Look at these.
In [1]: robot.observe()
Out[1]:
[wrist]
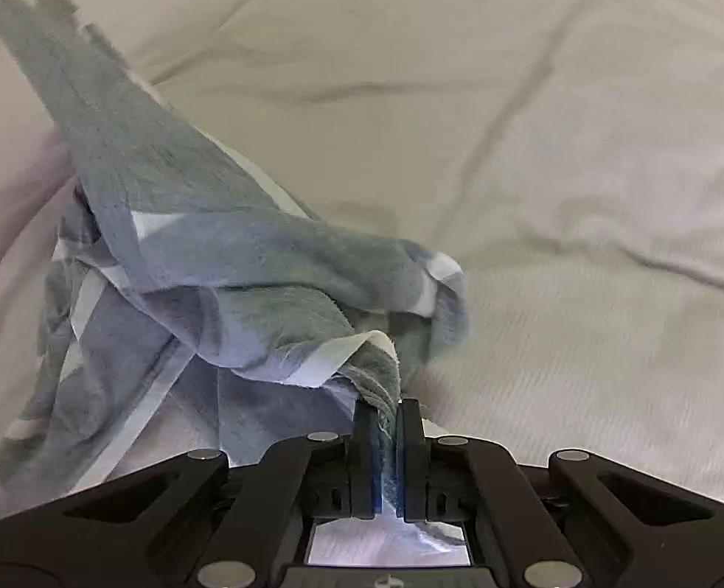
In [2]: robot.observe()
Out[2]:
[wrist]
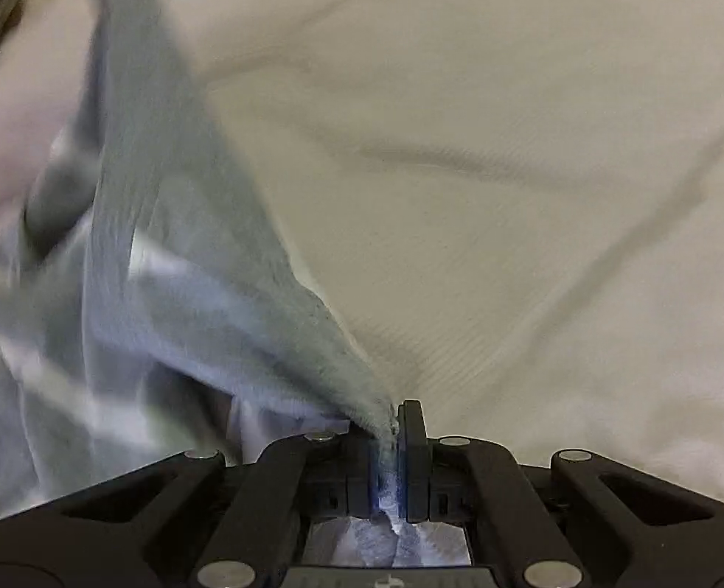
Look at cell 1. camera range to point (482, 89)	0.352 m
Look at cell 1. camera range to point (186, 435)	0.242 m
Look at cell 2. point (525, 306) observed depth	0.217 m
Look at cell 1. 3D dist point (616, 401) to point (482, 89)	0.226 m
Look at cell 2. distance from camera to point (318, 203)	0.255 m
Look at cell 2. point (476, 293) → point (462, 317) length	0.013 m
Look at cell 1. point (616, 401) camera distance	0.241 m
